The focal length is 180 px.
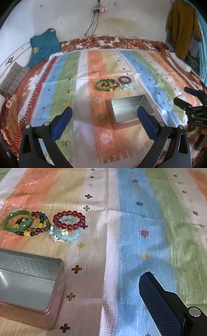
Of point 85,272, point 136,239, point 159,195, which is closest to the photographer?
point 85,272

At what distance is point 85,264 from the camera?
13.13 inches

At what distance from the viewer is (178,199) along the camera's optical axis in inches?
20.49

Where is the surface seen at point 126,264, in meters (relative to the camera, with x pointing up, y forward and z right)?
(-0.025, 0.348, 0.046)

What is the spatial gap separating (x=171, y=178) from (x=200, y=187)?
128 mm

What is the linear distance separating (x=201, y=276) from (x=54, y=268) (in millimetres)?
302

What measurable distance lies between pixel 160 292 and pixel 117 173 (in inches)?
22.18

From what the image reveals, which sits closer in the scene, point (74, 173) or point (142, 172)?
point (74, 173)

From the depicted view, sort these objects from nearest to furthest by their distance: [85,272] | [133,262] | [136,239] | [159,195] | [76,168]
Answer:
[85,272] → [133,262] → [136,239] → [159,195] → [76,168]

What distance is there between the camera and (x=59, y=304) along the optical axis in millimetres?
261

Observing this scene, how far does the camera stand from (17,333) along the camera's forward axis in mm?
231

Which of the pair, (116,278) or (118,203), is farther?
(118,203)

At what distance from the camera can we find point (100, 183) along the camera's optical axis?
0.515m

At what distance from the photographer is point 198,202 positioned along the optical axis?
0.529m

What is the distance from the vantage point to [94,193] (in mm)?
480

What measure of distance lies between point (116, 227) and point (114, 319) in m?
0.212

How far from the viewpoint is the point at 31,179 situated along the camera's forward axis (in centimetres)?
50.4

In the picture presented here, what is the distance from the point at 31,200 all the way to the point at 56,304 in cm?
31.2

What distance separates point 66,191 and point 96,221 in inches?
5.98

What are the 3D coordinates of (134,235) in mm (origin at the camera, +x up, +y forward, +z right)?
(35, 396, 69)

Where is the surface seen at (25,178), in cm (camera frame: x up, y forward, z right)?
(23.6, 50.3, -24.9)

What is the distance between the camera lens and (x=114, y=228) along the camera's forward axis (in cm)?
40.1

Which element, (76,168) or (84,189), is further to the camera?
(76,168)
